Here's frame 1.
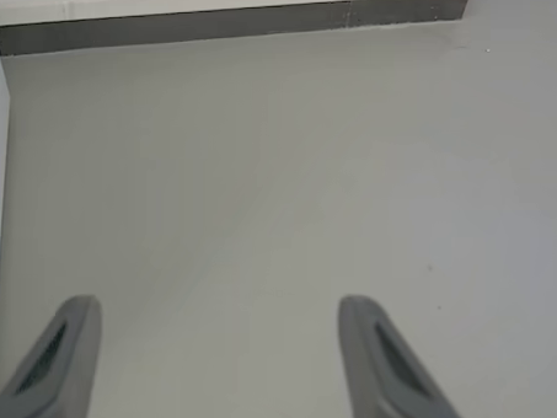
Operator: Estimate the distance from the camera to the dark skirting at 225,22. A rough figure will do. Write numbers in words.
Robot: ninety-two centimetres
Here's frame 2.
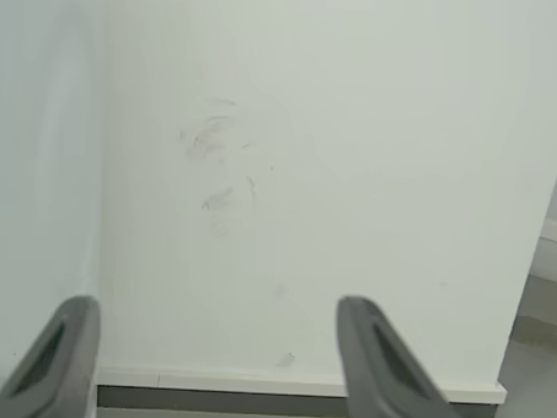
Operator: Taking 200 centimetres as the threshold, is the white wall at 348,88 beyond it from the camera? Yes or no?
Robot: no
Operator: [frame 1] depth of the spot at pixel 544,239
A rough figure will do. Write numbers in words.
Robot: seventy centimetres
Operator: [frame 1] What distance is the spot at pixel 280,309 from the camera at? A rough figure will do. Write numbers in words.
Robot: fifty-nine centimetres
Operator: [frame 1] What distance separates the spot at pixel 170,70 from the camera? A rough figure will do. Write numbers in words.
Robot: eighty-seven centimetres
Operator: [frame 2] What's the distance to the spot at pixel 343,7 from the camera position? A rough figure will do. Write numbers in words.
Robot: eighty-eight centimetres
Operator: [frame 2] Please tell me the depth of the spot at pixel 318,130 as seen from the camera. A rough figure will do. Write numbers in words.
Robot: ninety-two centimetres
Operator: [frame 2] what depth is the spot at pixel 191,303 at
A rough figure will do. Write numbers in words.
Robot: ninety-eight centimetres
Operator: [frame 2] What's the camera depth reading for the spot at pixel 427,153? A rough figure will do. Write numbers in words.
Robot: ninety-five centimetres
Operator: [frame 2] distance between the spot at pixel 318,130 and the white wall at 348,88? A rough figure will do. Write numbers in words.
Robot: seven centimetres
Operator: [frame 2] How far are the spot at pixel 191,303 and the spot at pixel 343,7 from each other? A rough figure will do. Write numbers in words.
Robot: forty-nine centimetres
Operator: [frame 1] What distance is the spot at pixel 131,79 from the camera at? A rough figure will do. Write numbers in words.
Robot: eighty-five centimetres
